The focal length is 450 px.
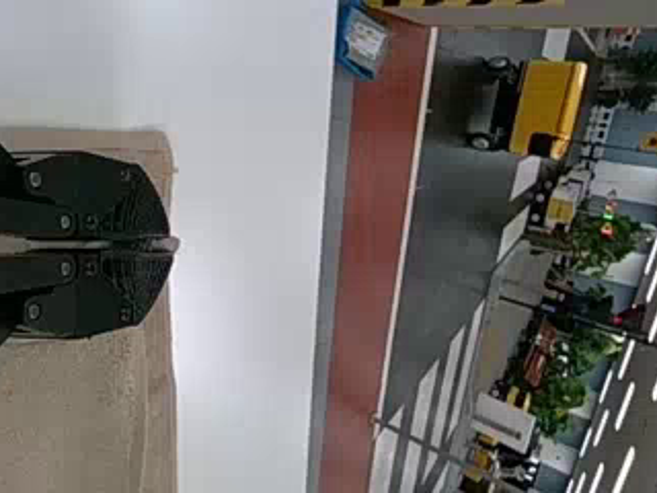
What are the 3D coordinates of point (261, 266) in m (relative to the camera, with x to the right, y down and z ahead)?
(-0.075, 0.022, 0.495)

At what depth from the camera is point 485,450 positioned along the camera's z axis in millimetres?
7780

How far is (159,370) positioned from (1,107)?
0.239m

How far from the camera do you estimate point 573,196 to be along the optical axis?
304.43 inches

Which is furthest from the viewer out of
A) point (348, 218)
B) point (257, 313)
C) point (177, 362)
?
point (348, 218)

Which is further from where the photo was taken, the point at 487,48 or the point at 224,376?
the point at 487,48

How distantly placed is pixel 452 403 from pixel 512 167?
332.9cm

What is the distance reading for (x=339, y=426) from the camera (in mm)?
3026

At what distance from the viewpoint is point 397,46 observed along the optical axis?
2.341 m

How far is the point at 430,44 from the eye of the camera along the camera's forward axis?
2.695 metres

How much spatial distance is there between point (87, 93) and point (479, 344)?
7.102 metres

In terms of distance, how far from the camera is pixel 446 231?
401.8 centimetres

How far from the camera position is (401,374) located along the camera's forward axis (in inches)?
154.89

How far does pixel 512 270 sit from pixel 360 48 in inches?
251.30

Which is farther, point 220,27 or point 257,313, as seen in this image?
point 257,313

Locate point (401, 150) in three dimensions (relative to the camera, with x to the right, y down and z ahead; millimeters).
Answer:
(443, -584, 2729)

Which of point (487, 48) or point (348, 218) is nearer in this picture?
point (348, 218)

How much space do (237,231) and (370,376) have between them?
9.989 feet

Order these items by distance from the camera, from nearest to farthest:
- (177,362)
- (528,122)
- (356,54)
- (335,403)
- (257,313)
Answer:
(177,362), (257,313), (356,54), (335,403), (528,122)

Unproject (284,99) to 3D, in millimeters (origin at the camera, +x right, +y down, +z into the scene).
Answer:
(-46, -152, 458)

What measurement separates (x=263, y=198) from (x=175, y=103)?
14.4cm

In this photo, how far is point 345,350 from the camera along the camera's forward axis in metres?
2.786

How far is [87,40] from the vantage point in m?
0.289
